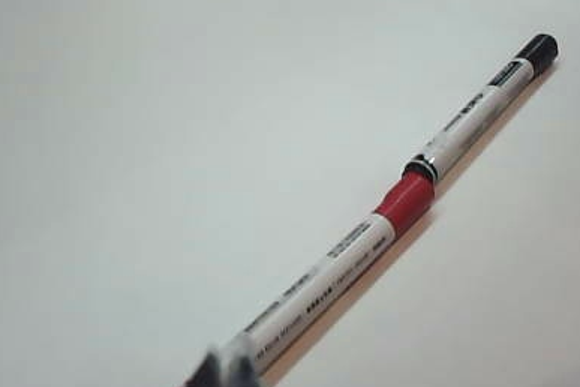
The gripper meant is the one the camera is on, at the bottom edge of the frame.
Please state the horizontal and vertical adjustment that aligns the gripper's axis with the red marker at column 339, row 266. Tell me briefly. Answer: Shift 2.7 centimeters to the right and 10.5 centimeters down.
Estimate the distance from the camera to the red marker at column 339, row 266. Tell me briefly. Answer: Estimated at 26.9 centimeters.
